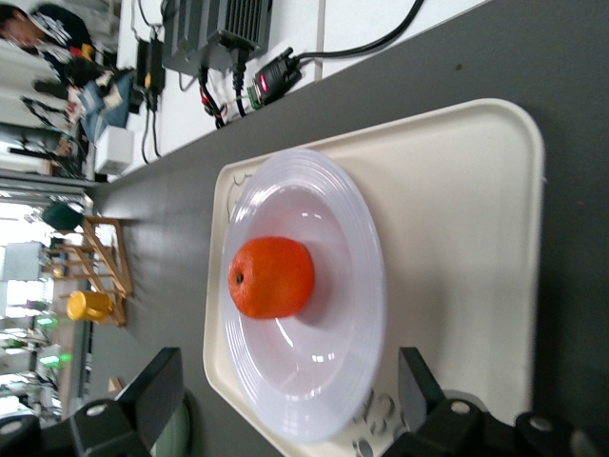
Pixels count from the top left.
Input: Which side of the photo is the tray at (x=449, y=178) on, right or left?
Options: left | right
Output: right
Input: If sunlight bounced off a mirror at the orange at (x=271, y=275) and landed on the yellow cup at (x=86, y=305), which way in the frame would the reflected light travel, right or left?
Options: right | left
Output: left
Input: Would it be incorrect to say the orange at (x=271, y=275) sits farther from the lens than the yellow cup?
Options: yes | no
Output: yes
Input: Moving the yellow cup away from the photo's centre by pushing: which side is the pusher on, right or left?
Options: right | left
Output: right
